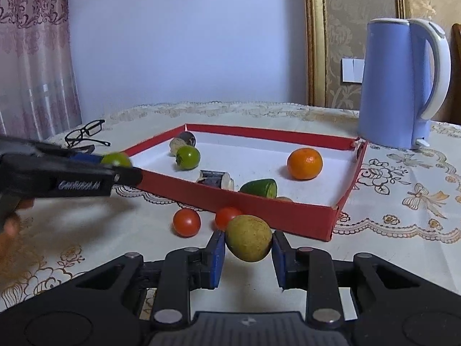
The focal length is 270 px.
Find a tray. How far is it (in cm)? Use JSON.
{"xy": [249, 154], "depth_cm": 41.7}
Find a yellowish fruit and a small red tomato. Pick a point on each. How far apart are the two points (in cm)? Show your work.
Yellowish fruit: pixel (247, 233), depth ≈ 12.9 cm
Small red tomato: pixel (185, 220), depth ≈ 23.7 cm
Offset in the image plane ≈ 5.8 cm
Depth offset = 23.7 - 12.9 = 10.8 cm
Distance = √(offset in the image plane² + depth offset²) = √(5.8² + 10.8²) = 12.3 cm
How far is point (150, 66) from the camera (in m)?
1.126
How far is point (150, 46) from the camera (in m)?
1.085
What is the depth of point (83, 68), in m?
1.183
